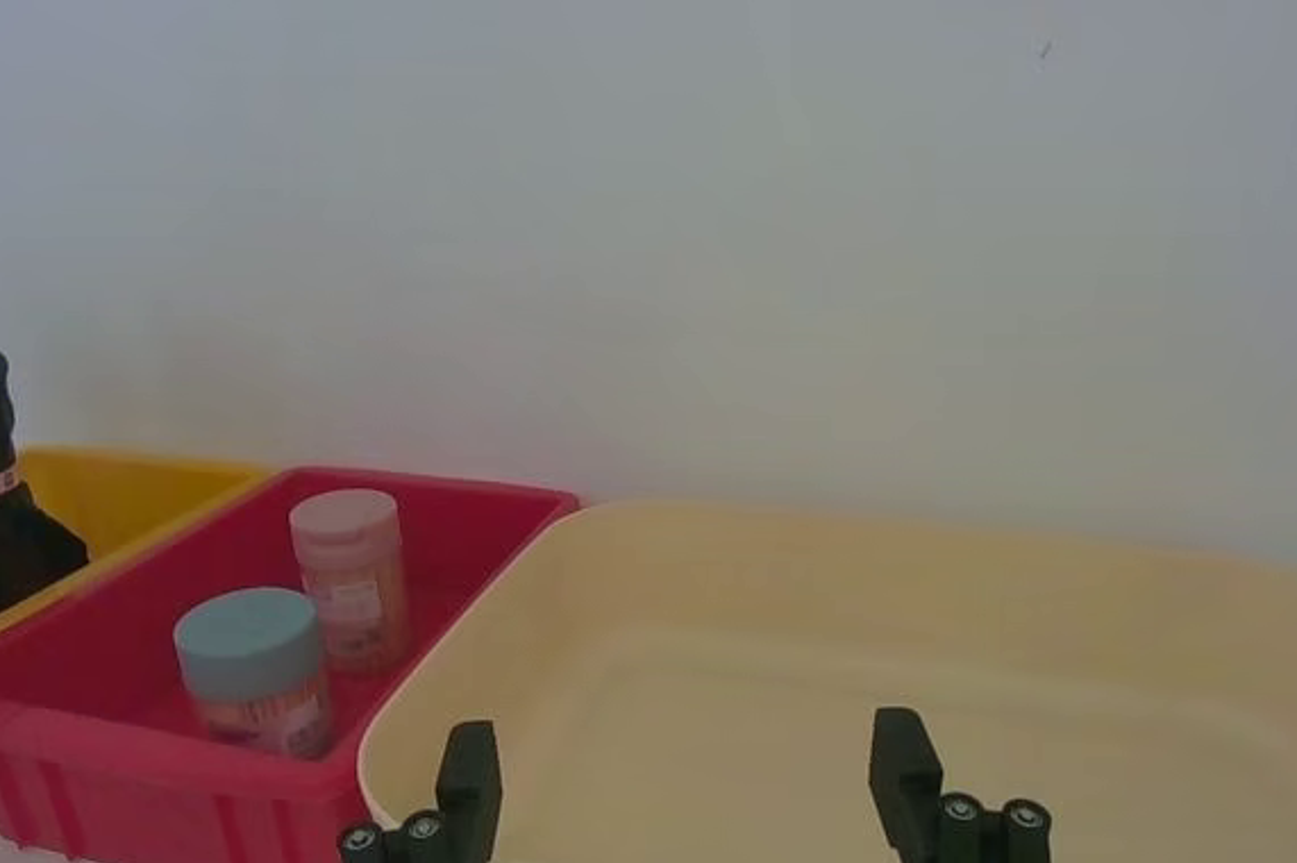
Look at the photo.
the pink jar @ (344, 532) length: 8.9 cm
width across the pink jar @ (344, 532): 4.3 cm
